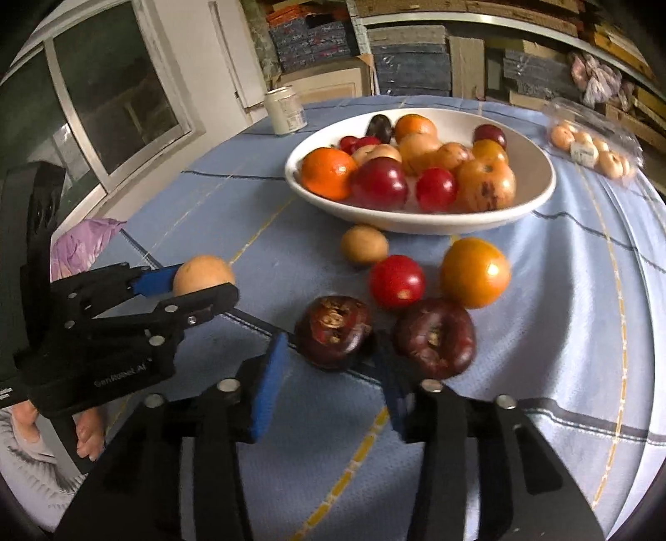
Horizontally in the image, is the dark purple fruit at [433, 333] on the left or the right of the white bowl at [533, 167]? -> left
Is the small red tomato at [396, 279] thinner than 18 mm across? -> no
To reach the white bowl at [533, 167], which way would the small red tomato at [396, 279] need to slide across the image, right or left? -> right
The dark purple fruit at [433, 333] stays put while the white bowl at [533, 167] is moved to it. Is that move closer to the camera or farther from the camera? -> closer
To get the dark purple fruit at [433, 333] to the white bowl at [533, 167], which way does it have to go in the frame: down or up? -> up
